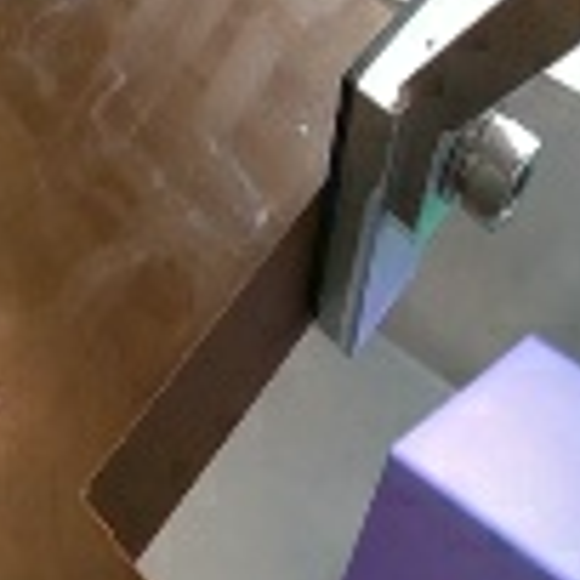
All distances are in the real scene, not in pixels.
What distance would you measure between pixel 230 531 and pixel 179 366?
207mm

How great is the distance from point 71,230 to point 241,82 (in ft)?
0.092

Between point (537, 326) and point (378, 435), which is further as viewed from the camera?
point (537, 326)

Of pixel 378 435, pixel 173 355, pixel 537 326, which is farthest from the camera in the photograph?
pixel 537 326

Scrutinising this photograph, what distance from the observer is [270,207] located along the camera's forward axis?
10.8 cm

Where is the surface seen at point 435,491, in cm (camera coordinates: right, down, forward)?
(3.8, 4.1, 24.7)

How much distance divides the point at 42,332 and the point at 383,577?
176mm

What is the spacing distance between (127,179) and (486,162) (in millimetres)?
43

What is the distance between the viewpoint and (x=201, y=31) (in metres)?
0.119

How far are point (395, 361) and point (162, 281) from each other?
1.477 ft

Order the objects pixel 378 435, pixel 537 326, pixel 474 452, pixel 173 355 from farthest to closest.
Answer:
pixel 537 326
pixel 378 435
pixel 474 452
pixel 173 355

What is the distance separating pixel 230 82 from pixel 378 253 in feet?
0.083

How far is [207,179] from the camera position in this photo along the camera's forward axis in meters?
0.109

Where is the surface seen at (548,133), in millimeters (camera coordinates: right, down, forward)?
(148, -68, 545)

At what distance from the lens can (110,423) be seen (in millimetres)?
92

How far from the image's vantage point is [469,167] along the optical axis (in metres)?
0.112

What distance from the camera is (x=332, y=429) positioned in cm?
41.2

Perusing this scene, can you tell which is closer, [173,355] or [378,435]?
[173,355]

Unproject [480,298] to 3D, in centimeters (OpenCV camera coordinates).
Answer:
(10.9, 0.4, 54.3)

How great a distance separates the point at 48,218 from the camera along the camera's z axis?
0.103 meters

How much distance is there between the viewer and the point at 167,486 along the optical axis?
0.110 m

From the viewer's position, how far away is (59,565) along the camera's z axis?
84mm
